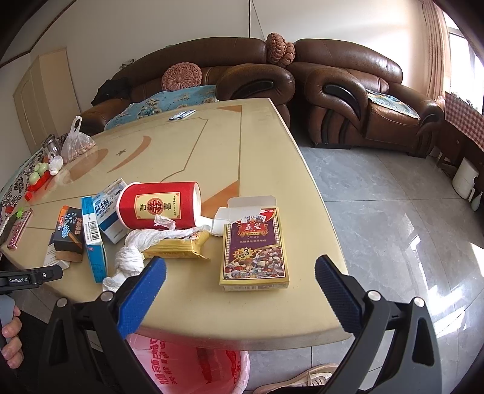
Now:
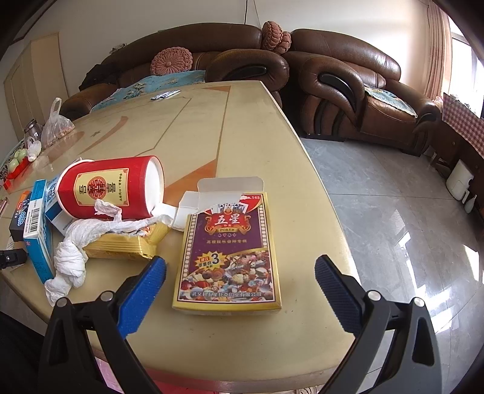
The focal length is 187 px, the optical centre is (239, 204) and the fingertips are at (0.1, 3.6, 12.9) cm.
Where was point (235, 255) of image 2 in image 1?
[259, 249]
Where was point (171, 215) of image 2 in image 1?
[209, 225]
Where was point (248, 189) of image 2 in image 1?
[265, 205]
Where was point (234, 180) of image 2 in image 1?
[254, 198]
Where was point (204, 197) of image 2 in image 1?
[233, 211]
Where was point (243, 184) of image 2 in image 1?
[261, 201]
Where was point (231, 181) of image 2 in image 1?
[252, 199]
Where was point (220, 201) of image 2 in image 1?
[246, 214]
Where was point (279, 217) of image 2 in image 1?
[288, 224]
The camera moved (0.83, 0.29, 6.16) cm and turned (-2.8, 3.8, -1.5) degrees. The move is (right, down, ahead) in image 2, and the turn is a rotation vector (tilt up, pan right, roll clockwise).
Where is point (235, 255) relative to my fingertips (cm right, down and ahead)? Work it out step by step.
Match in image 1: (259, 249)
Lens distortion: small
With the camera's turn undone = (259, 249) rotated by (2.8, -3.8, 1.5) degrees = (245, 240)
Disparity in y = 240 - 255 = -15 px
Pixels from centre = 240 - 204 = 36 px
Depth = (focal length · move down - pixels from centre · move ahead) / disparity = (187 · 0.29 - 36 · 6.16) / (-15) = (54.23 - 221.76) / (-15) = -167.53 / (-15) = 11.2 cm
Right of the camera = (x - centre x) · depth / focal length = (235 - 239) · 11.2 / 187 = -0.2 cm
Down from the camera = (y - centre y) · depth / focal length = (255 - 204) · 11.2 / 187 = 3.1 cm
Offset = (right, down, depth) - fingertips = (-0.2, 3.1, 11.2) - (0.1, 3.6, 12.9) = (-0.3, -0.5, -1.7) cm
Would the fingertips close on that exact spot? yes
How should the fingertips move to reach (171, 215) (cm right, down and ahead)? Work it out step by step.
Match in image 1: (209, 225)
Lens distortion: too large to triangulate
Depth by eye ≈ 14.7 cm
Right of the camera ≈ -5.7 cm
Down from the camera ≈ 0.9 cm
Offset = (right, down, depth) - fingertips = (-5.7, 0.9, 14.7) - (0.1, 3.6, 12.9) = (-5.8, -2.7, 1.8) cm
Would the fingertips close on that exact spot? no
